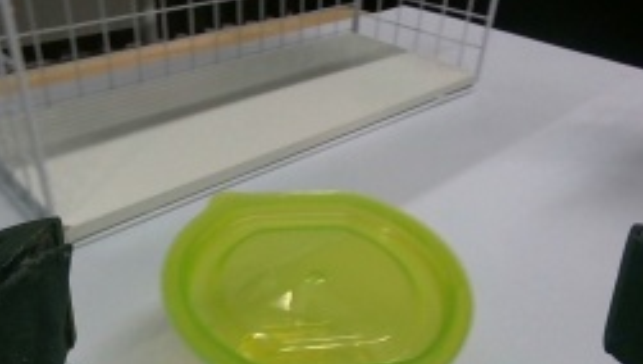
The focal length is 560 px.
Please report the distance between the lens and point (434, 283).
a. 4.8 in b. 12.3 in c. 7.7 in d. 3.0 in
c
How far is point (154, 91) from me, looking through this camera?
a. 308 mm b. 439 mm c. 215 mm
b
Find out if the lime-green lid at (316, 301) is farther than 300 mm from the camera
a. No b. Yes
a
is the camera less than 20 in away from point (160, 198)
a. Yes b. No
a
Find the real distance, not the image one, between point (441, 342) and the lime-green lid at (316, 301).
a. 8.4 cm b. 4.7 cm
b
